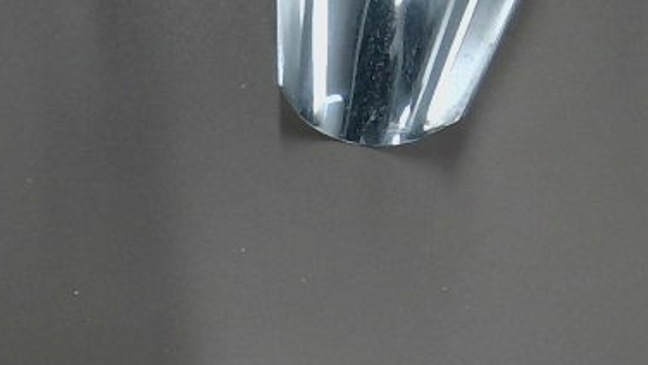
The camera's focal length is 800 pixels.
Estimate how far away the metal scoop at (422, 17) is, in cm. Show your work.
Physical span ≈ 8.3 cm
Endpoints: (276, 17), (512, 17)
Apparent span = 512 - 276 = 236 px
Depth = focal length * physical span / apparent span = 800 * 8.3 / 236 = 28.1 cm
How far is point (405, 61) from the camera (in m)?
0.29
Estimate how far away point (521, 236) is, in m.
0.31
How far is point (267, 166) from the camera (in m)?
0.32
